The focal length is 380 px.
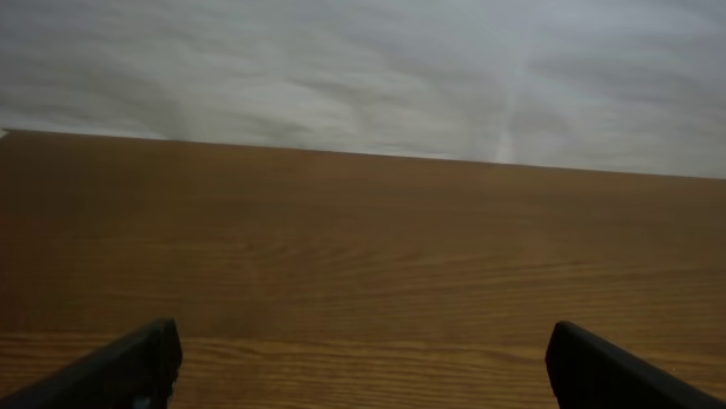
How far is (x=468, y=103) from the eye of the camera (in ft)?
2.003

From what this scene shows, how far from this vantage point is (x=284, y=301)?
0.348m

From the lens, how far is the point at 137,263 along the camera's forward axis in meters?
0.378

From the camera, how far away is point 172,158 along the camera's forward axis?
1.896 ft

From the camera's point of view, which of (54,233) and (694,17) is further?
(694,17)

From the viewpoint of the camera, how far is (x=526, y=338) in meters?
0.330

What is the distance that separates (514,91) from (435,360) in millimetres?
460

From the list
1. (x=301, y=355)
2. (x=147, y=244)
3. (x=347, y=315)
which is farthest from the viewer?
(x=147, y=244)

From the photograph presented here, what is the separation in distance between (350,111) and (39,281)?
0.445 m

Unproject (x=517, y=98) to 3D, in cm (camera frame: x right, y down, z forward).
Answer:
(24.7, -16.9, 60.7)

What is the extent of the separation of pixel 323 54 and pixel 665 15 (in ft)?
1.633

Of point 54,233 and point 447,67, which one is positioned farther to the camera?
point 447,67

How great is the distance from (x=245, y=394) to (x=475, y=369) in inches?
6.88

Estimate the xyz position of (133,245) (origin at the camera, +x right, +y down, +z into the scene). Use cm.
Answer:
(-24.3, 4.4, 40.0)

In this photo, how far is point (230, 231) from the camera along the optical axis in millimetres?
432

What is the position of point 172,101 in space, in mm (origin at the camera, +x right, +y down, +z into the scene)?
(-303, -163, 603)

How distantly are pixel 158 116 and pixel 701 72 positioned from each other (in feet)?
2.821

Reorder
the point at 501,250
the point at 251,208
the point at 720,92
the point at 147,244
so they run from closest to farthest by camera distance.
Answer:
the point at 147,244, the point at 501,250, the point at 251,208, the point at 720,92

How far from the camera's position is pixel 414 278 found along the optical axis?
1.268 ft

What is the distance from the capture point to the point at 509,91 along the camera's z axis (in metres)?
0.602

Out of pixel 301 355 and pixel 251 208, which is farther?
pixel 251 208

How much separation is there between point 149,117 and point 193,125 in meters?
0.072

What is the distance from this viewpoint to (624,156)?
663 millimetres
